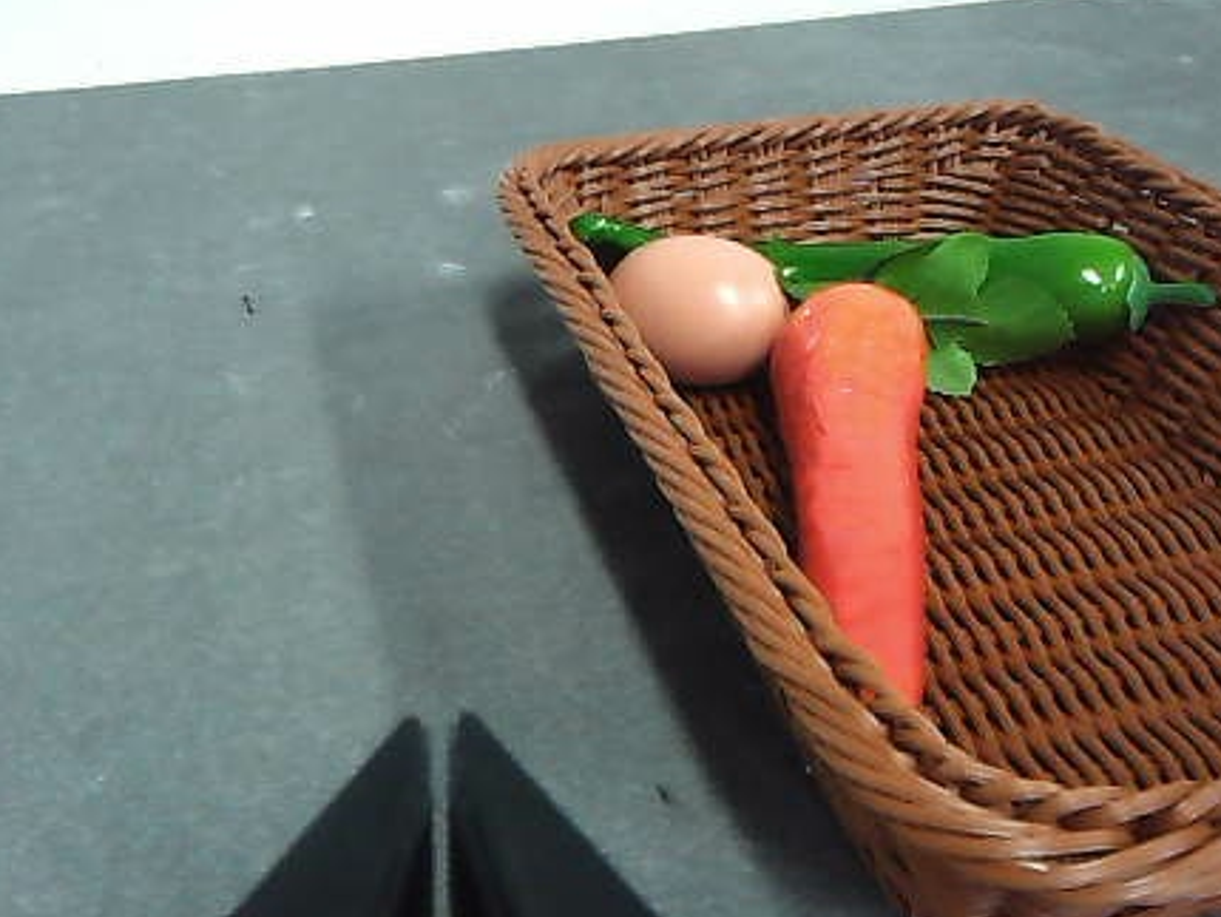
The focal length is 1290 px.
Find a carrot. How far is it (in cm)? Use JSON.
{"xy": [853, 347], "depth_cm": 33.4}
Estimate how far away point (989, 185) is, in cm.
45.6
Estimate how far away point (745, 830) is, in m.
0.27
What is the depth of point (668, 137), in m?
0.45
